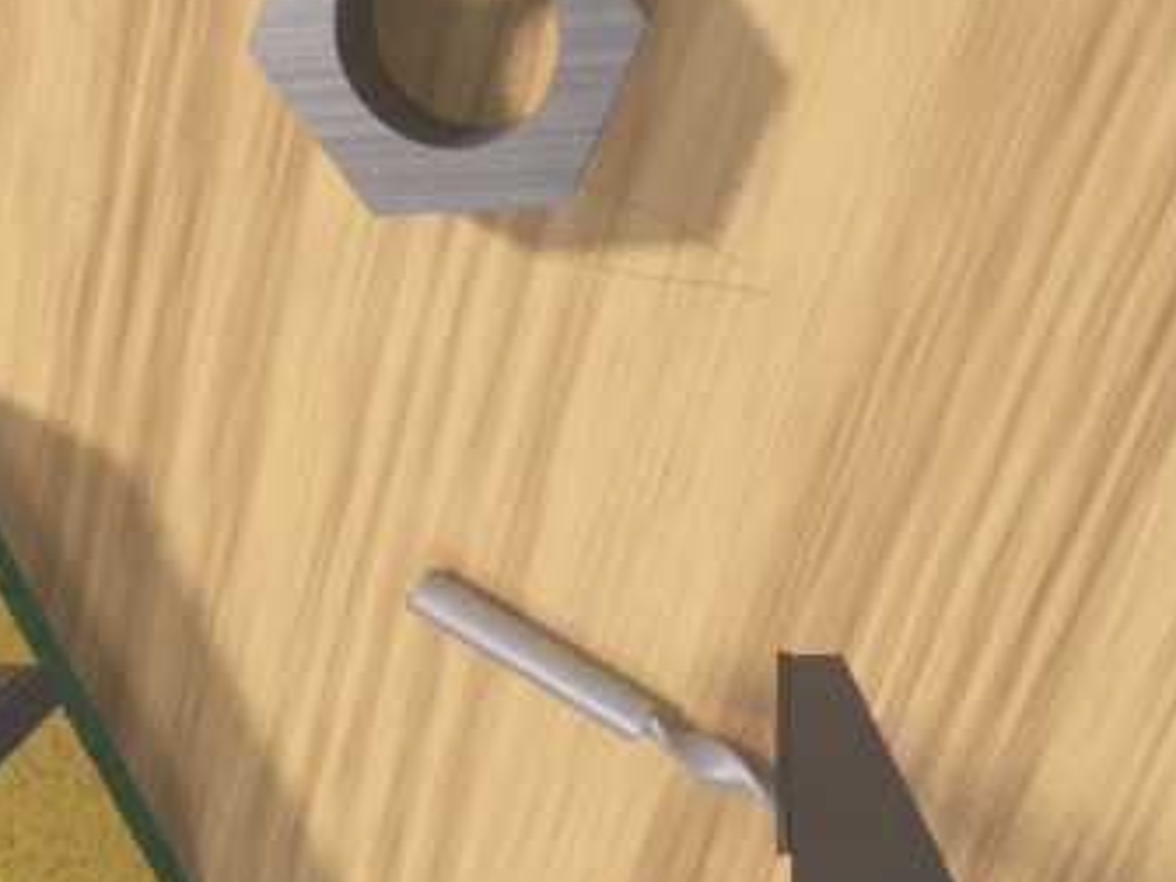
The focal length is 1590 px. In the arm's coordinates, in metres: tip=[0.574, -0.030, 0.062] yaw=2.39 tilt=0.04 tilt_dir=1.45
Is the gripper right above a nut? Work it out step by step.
Nut: pixel (351, 71)
Going straight down, the gripper lands at: (523, 427)
Offset right in the image ≈ -0.014 m
Offset up in the image ≈ 0.049 m
Image right, in the arm's axes = (cos(yaw), sin(yaw)) = (cos(2.39), sin(2.39)) = (-0.731, 0.683)
Image up, in the arm's axes = (-sin(yaw), cos(yaw)) = (-0.683, -0.731)
Move = offset right × image right + offset up × image up = -0.014 × (-0.731, 0.683) + 0.049 × (-0.683, -0.731) = (-0.023, -0.045) m
Goal = tip + move = (0.574, -0.030) + (-0.023, -0.045) = (0.551, -0.075) m
Distance to move = √((-0.023)² + (-0.045)²) = 0.051 m
Lined up (within 0.02 m)? 0.051 ≥ 0.02, so no
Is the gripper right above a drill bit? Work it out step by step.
Drill bit: pixel (579, 684)
Going straight down, the gripper lands at: (523, 427)
Offset right in the image ≈ 0.006 m
Offset up in the image ≈ -0.036 m
Image right, in the arm's axes = (cos(yaw), sin(yaw)) = (cos(2.39), sin(2.39)) = (-0.731, 0.683)
Image up, in the arm's axes = (-sin(yaw), cos(yaw)) = (-0.683, -0.731)
Move = offset right × image right + offset up × image up = 0.006 × (-0.731, 0.683) + (-0.036) × (-0.683, -0.731) = (0.020, 0.030) m
Goal = tip + move = (0.574, -0.030) + (0.020, 0.030) = (0.594, 0.000) m
Distance to move = √(0.020² + 0.030²) = 0.036 m
Lined up (within 0.02 m)? 0.036 ≥ 0.02, so no
